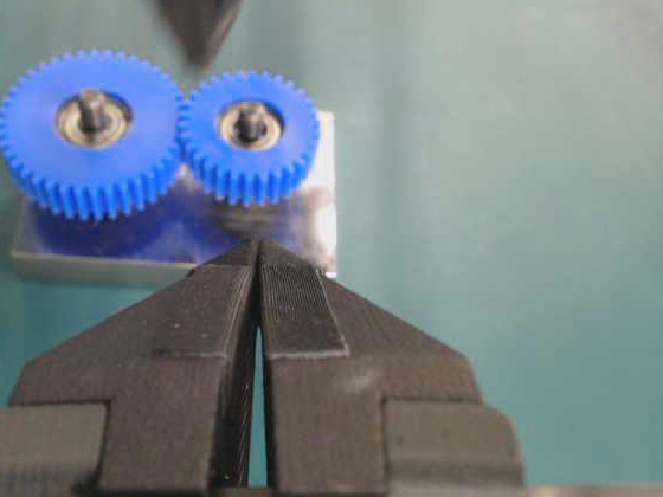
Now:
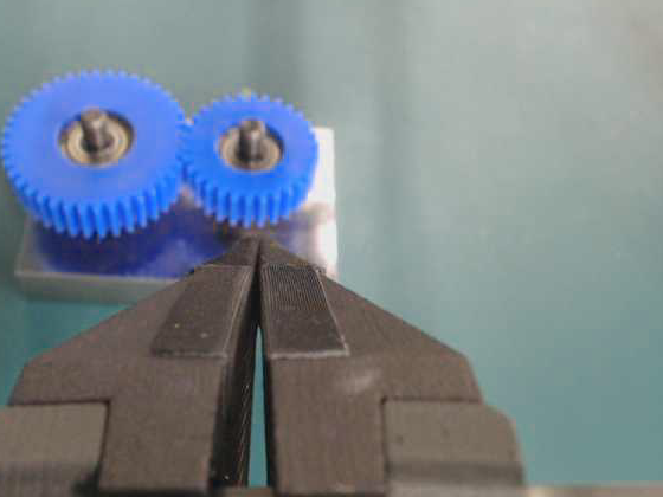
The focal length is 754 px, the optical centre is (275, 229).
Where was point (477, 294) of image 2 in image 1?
[477, 278]
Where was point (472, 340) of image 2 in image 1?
[472, 324]
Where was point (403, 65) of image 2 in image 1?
[403, 47]
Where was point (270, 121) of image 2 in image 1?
[270, 99]
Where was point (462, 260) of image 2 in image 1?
[462, 245]
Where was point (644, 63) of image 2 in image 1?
[647, 47]
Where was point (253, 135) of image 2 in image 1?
[253, 118]
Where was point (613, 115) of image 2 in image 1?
[615, 99]
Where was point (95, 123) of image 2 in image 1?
[92, 104]
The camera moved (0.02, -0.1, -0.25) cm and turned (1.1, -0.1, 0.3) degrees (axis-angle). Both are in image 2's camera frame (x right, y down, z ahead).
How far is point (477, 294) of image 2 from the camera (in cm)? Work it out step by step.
Match in image 1: (477, 278)
Lens distortion: small
Without the rotation = (477, 278) rotated by (-1.1, 0.1, -0.3) degrees = (479, 292)
Disparity in x = 479 - 477 = 2 px, too small to triangulate
Estimated depth ~ 36.3 cm
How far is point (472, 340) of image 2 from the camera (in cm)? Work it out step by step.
Match in image 1: (472, 324)
Lens distortion: small
Without the rotation = (472, 324) rotated by (-1.1, 0.1, -0.3) degrees = (474, 338)
Disparity in x = 474 - 472 = 2 px, too small to triangulate
Estimated depth ~ 35.0 cm
